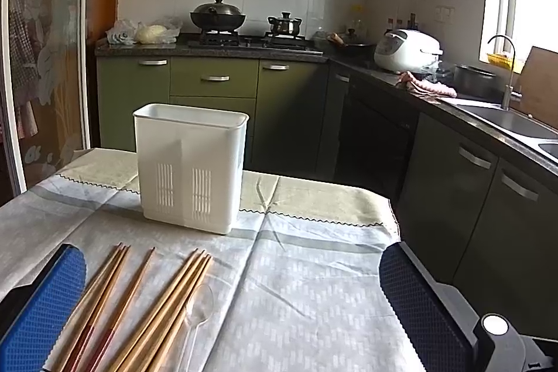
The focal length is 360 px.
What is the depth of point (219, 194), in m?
0.463
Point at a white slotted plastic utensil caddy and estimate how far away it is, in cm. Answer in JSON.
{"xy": [190, 150], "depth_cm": 44.9}
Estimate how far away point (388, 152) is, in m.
1.298
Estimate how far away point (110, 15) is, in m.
2.106
